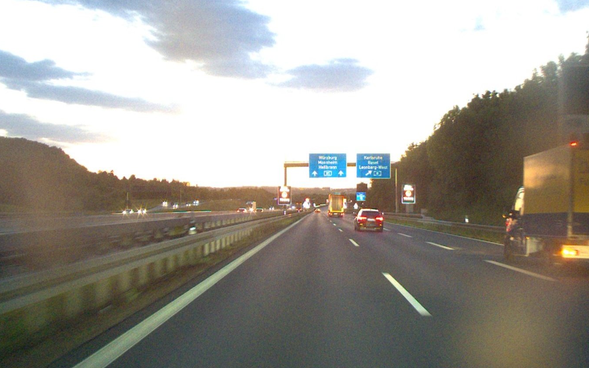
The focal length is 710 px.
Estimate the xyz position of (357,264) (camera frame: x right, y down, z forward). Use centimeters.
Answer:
(165, 202, 1841)

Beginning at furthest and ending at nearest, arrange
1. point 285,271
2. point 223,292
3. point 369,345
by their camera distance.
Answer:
point 285,271 → point 223,292 → point 369,345

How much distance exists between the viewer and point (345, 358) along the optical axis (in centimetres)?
703

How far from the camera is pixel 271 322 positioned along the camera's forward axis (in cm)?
928

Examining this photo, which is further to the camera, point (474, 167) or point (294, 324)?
point (474, 167)

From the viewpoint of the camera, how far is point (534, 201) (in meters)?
18.7

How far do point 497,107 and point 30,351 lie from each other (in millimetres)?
70344

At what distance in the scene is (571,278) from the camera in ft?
50.4

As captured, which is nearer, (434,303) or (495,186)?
(434,303)

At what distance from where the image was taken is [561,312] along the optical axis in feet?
33.7

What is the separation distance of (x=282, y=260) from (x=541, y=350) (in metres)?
12.5

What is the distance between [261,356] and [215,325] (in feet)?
7.05

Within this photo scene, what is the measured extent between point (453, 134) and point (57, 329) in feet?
219

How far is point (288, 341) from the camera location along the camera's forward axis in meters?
7.87

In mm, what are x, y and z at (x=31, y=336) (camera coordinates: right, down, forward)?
(-3184, 1765, 8716)

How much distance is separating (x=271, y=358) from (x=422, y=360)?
1515 mm

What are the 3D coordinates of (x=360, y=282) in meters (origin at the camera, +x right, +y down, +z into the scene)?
(1.33, 1.90, 14.24)

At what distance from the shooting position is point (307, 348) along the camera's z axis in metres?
7.59

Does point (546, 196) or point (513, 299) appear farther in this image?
point (546, 196)

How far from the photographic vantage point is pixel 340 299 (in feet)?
37.5

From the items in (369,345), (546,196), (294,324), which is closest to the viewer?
(369,345)

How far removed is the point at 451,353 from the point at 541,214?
11.8 metres

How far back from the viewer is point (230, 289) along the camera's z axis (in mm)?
12740
